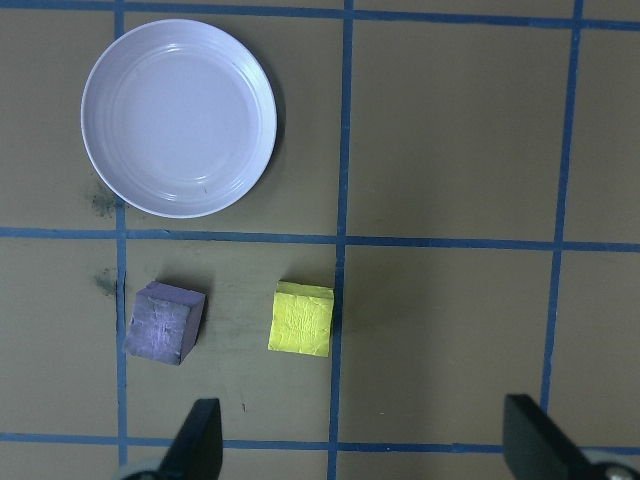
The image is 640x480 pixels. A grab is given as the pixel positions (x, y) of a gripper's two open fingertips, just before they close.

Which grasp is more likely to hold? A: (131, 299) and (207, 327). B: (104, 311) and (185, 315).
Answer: A

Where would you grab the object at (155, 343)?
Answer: [[125, 322], [208, 324]]

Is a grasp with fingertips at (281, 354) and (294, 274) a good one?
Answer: Yes

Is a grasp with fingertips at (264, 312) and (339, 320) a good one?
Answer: Yes

